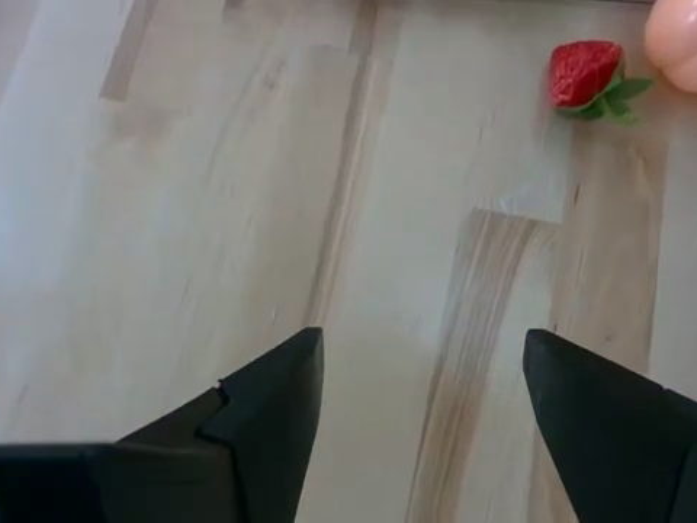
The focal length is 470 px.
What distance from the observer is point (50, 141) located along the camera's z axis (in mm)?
224

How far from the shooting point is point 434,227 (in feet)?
0.667

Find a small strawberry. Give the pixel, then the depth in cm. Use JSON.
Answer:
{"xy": [583, 73], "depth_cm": 18.9}

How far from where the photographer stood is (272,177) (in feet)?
0.700

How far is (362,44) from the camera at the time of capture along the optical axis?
0.224 meters

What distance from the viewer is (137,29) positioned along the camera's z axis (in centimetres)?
23.4

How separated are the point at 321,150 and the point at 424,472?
0.144 meters

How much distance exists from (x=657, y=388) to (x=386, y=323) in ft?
0.427

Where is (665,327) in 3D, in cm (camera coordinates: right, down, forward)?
(13.4, 2.8, 18.8)

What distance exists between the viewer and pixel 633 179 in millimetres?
202

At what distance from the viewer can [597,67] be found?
186mm

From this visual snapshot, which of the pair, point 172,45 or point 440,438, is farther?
point 172,45

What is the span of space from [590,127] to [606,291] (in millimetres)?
76

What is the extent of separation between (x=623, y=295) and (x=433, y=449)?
10.4 cm

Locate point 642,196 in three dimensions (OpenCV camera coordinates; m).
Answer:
(0.131, -0.029, 0.200)

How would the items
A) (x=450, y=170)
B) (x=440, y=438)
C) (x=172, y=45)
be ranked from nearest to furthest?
1. (x=440, y=438)
2. (x=450, y=170)
3. (x=172, y=45)

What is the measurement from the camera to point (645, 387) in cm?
7.2

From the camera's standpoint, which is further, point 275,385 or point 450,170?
point 450,170
